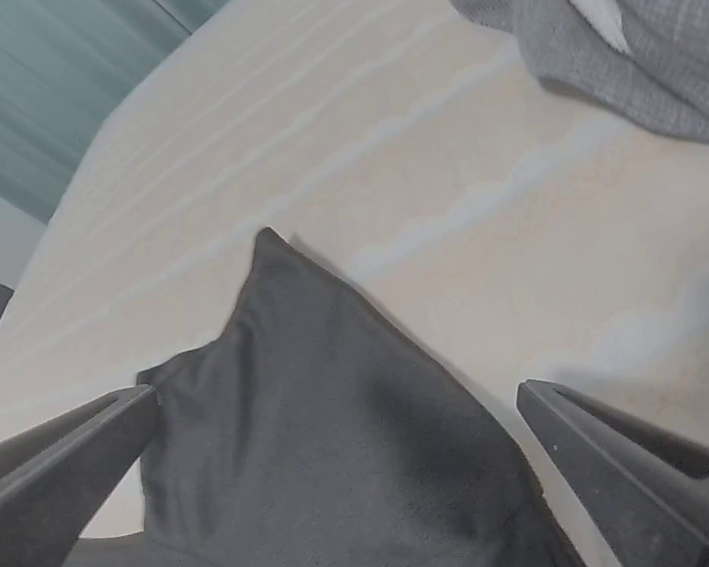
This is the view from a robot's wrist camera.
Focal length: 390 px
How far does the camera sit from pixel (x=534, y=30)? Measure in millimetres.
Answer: Pixel (x=534, y=30) sits about 139 millimetres away.
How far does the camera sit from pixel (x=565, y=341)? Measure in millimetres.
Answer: Pixel (x=565, y=341) sits about 119 millimetres away.
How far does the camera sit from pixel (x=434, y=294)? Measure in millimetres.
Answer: Pixel (x=434, y=294) sits about 154 millimetres away.
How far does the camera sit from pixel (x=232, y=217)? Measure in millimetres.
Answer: Pixel (x=232, y=217) sits about 270 millimetres away.
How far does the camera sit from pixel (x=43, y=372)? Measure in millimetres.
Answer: Pixel (x=43, y=372) sits about 377 millimetres away.
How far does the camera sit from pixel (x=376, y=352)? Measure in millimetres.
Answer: Pixel (x=376, y=352) sits about 146 millimetres away.
